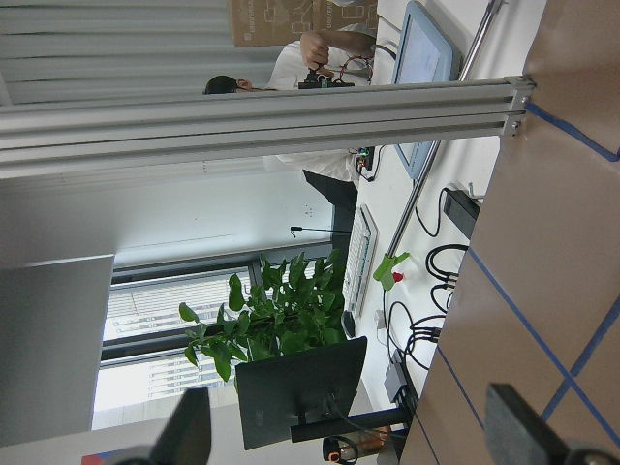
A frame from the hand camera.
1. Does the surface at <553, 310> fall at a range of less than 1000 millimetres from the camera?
Yes.
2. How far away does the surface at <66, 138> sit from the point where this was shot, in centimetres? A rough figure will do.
42 centimetres.
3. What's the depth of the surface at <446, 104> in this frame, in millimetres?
499 millimetres.
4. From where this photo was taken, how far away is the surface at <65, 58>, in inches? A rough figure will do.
117 inches.
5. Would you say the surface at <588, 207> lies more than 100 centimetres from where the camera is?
No.
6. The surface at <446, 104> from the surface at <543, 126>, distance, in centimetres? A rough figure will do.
12 centimetres.
